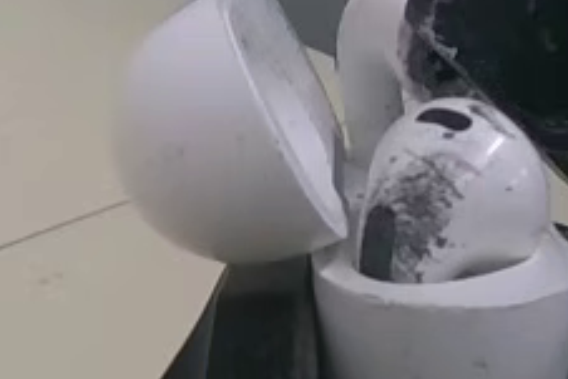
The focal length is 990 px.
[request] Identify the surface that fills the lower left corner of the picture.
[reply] It is a beige tiled floor with a thin dark seam line.
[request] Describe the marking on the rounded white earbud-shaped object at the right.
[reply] It has dark, smudgy black speckles across its white surface.
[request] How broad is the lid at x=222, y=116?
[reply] 0.7 inches or so.
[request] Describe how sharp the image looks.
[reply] The image is somewhat soft and blurry, with little fine detail.
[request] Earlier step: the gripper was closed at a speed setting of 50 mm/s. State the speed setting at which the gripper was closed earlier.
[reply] The gripper was closed at a speed setting of 50 mm/s.
